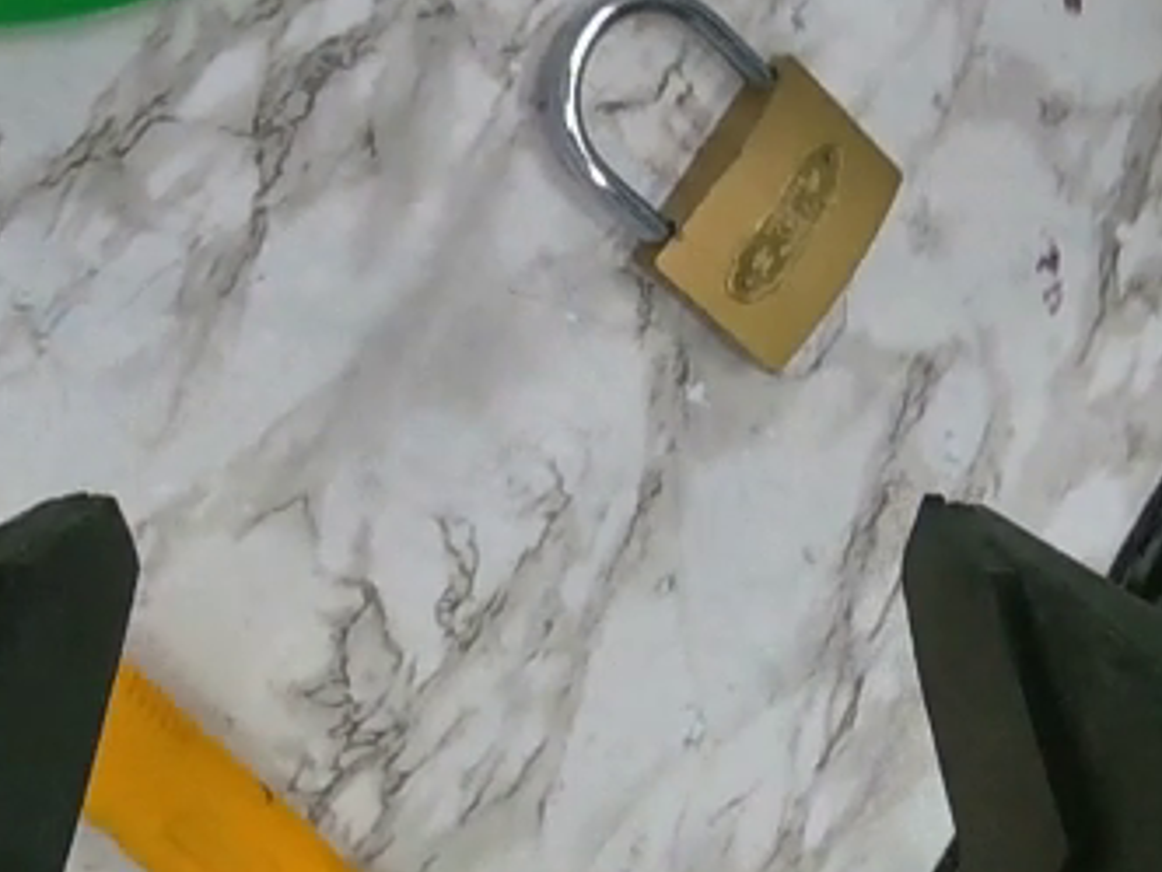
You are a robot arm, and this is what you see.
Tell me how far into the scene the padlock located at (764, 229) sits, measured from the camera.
34.9 cm
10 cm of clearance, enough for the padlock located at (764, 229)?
Yes
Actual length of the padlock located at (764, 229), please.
10.0 cm
